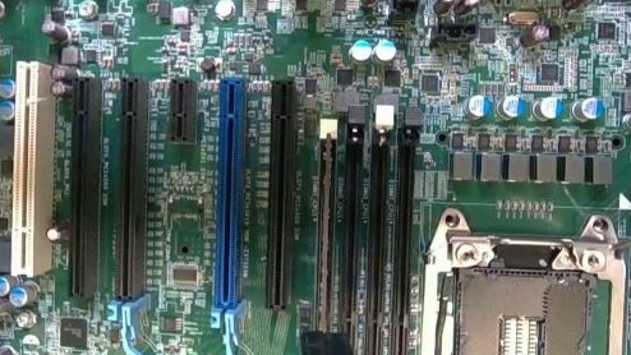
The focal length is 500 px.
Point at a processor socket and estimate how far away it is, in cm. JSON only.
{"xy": [519, 326], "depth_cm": 19.7}
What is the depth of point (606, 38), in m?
0.194
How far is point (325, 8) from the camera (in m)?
0.204
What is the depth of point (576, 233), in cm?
19.6
